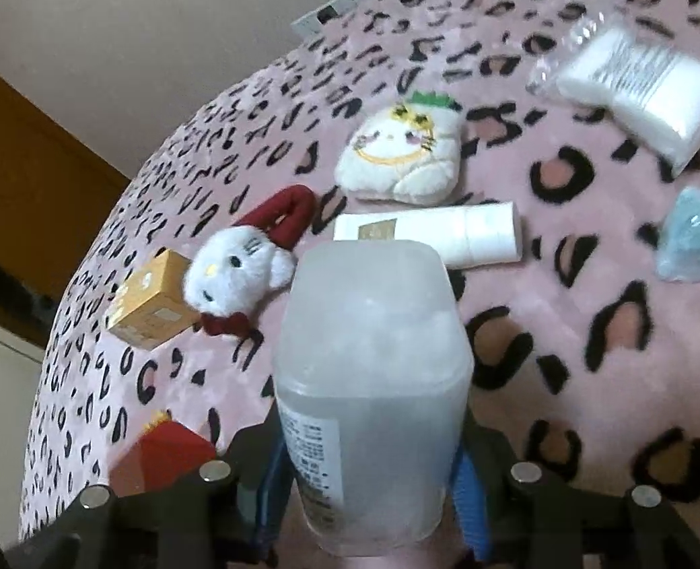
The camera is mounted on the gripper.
What is the direct line distance between pixel (259, 21) and pixel (109, 137) (mm)? -> 912 millimeters
Along the viewing direction, how far away is pixel (225, 272) (mm)? -> 249 millimeters
the depth at the frosted translucent plastic container at (374, 390) (mm)? -> 76 millimeters
In the actual world, the frosted translucent plastic container at (374, 390) is how far from pixel (177, 275) (mm)? -> 271 millimeters
Compared with pixel (510, 78), is pixel (177, 275) closer to the camera? (Y/N) -> N
